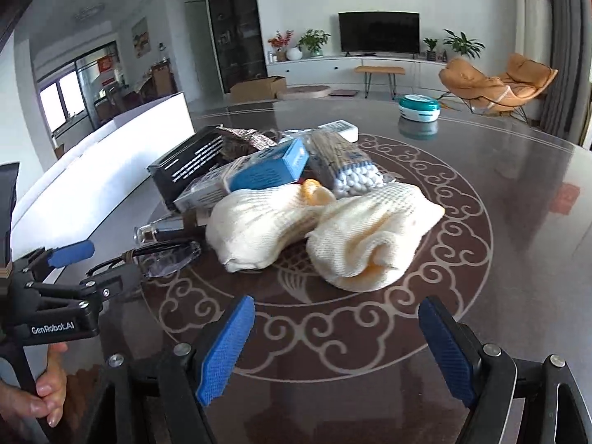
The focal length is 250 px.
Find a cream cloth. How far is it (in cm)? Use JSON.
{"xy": [362, 245], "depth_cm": 14.6}
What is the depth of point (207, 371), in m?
0.061
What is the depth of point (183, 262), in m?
0.178
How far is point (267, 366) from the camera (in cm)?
12.5
